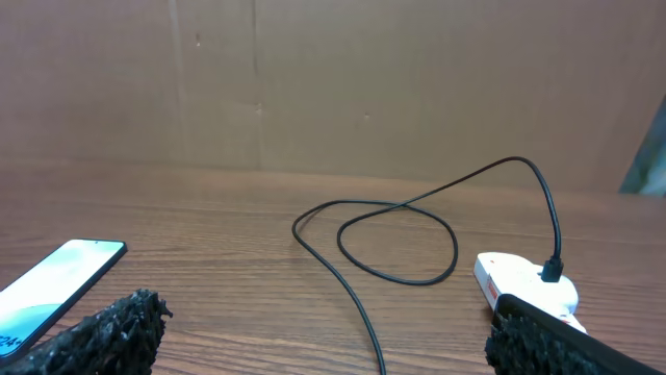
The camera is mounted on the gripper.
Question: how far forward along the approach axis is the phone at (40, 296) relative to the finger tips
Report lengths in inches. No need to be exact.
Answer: 7 inches or so.

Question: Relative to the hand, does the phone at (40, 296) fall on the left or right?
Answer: left

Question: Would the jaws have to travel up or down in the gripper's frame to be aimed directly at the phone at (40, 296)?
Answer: It's down in the gripper's frame.

